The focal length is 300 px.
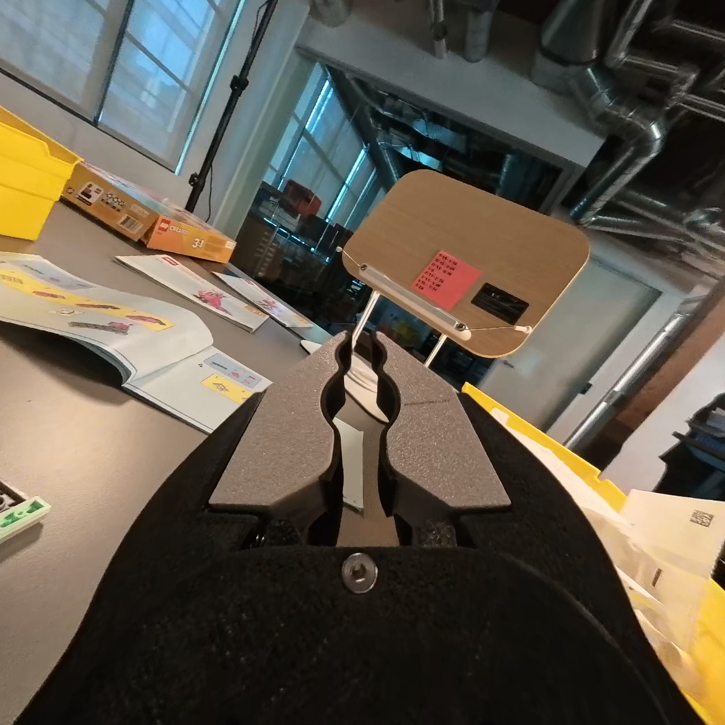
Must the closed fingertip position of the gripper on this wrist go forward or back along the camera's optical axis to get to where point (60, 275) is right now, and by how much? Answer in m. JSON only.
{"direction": "forward", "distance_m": 0.147}

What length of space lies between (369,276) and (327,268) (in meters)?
4.479

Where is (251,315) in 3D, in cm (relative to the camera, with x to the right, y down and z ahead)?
(-18.8, -7.9, 51.3)

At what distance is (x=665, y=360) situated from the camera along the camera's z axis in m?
2.267

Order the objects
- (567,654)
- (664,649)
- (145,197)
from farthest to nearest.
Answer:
(145,197), (664,649), (567,654)

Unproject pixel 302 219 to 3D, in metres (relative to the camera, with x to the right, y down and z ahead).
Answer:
(-0.821, -1.948, 4.147)

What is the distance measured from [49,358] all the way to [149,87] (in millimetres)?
3678

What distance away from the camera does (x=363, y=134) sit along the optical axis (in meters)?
4.856

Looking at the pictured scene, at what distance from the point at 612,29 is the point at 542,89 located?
0.477m

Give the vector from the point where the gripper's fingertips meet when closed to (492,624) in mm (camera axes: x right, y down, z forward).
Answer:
(19, 52, -109)

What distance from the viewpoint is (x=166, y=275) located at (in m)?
0.445

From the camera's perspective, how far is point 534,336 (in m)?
3.766

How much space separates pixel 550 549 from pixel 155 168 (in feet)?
12.967

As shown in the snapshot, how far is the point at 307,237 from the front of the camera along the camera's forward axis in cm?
436.8

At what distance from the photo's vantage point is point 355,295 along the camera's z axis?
188.52 inches

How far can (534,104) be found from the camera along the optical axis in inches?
94.54

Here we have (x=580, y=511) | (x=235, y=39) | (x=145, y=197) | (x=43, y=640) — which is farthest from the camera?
(x=235, y=39)

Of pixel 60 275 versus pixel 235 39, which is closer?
pixel 60 275

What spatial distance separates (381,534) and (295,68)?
4.279 meters

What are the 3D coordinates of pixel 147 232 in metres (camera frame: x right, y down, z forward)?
(-0.359, -0.217, 0.509)

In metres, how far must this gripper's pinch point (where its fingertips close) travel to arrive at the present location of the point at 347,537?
0.146

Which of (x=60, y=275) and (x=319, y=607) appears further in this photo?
(x=60, y=275)

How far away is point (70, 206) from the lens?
49.3cm

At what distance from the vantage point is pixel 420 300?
1.499ft

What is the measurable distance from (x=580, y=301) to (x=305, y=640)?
174.71 inches

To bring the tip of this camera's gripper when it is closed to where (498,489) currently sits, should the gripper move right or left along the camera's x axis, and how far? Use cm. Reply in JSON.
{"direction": "right", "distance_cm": 3.0}

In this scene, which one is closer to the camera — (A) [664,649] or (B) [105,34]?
(A) [664,649]
